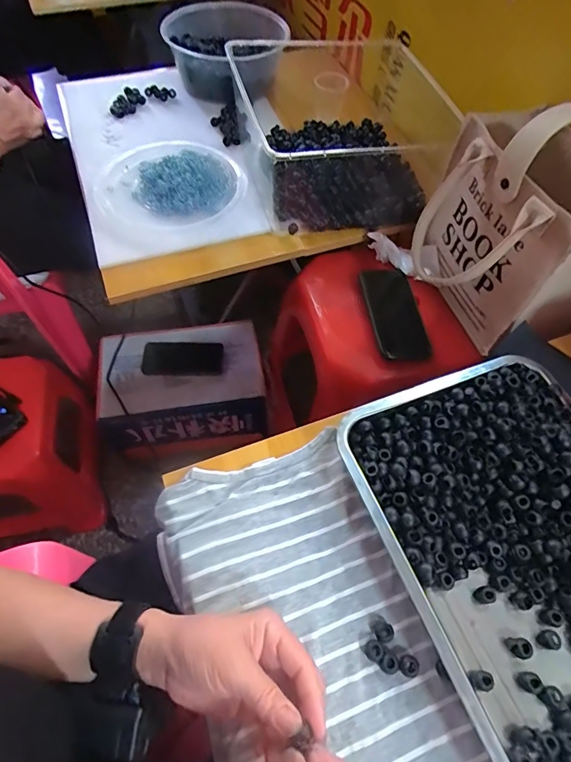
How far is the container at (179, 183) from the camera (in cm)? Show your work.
Edges: (101, 176), (244, 194)
True size ≈ 23.2 cm
Apparent size = √((244 − 101)² + (194 − 176)²) = 144 px
Focal length ≈ 430 px
Depth = focal length × true size ÷ apparent size = 430 × 23.2 ÷ 144 = 69.3 cm
